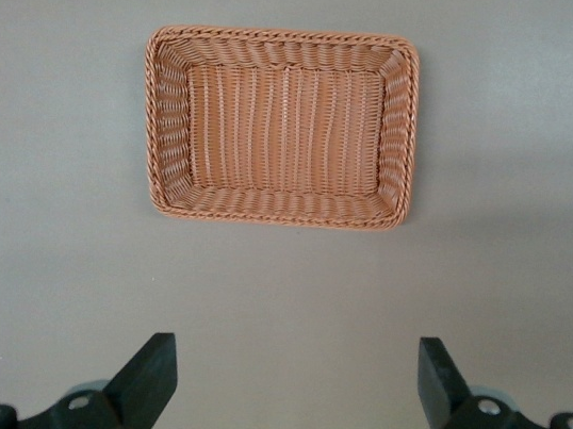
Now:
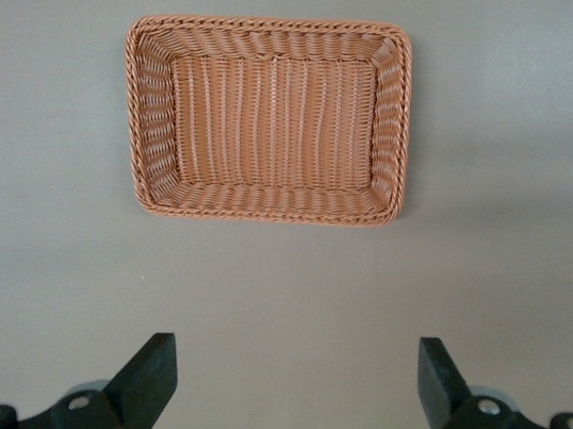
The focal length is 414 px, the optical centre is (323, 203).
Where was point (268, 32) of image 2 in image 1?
[282, 43]
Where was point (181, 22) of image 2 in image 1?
[199, 33]
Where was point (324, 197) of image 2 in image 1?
[332, 202]
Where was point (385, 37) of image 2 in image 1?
[393, 49]
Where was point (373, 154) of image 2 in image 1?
[380, 161]
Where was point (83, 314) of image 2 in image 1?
[94, 314]
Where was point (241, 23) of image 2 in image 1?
[256, 34]
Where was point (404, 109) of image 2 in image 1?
[411, 117]
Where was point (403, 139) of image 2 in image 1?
[410, 147]
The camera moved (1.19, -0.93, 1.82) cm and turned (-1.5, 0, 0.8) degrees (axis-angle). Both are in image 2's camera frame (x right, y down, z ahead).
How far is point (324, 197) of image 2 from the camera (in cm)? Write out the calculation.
Same point in image 1: (332, 202)
Lens distortion: small
Corrected for the turn = (332, 202) rotated by (1.5, 0, -0.8) degrees = (332, 191)
Disparity in x = 332 − 324 = 8 px, too small to triangulate
Depth ≈ 57.4 cm
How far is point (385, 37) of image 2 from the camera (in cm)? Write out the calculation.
Same point in image 1: (393, 49)
Lens distortion: small
Corrected for the turn = (393, 49) rotated by (1.5, 0, -0.8) degrees = (391, 36)
Disparity in x = 391 − 385 = 6 px, too small to triangulate
Depth ≈ 49.4 cm
